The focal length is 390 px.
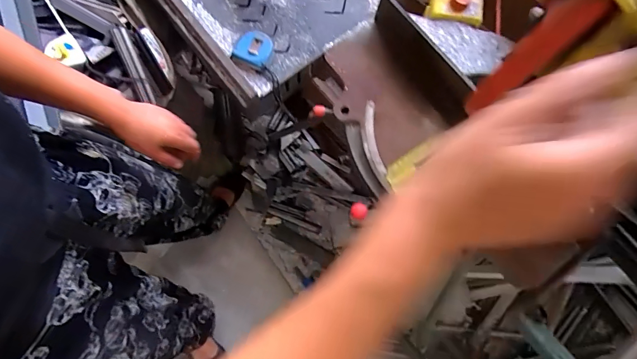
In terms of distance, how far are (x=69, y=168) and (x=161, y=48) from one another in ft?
1.39

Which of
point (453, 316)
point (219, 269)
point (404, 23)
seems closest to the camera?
point (404, 23)

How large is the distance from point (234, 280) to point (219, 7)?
89.7 cm

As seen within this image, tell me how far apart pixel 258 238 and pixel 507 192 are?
49.08 inches

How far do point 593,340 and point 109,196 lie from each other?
153.6 centimetres

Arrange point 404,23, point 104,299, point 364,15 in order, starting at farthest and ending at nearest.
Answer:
point 364,15 → point 404,23 → point 104,299

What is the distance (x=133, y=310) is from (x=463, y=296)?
0.92 m

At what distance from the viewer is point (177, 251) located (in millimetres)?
1351

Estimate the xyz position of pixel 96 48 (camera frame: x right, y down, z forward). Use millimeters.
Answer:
(-472, -279, 821)

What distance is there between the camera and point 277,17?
78.1 centimetres

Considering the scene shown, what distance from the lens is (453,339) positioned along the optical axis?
1268 mm

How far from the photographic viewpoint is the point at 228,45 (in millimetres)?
748

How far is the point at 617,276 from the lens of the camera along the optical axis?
30.46 inches

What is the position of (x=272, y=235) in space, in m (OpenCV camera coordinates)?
(-0.162, 0.200, 1.368)

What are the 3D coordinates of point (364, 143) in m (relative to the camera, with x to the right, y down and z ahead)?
(0.084, -0.066, 0.709)

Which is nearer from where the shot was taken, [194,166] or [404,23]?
[404,23]

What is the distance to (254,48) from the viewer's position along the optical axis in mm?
719

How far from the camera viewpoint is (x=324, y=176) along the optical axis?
1.32m

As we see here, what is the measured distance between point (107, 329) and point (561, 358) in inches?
28.69

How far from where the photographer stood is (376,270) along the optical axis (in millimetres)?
204

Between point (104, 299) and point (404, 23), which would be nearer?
point (104, 299)

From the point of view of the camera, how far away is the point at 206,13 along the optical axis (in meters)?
0.77
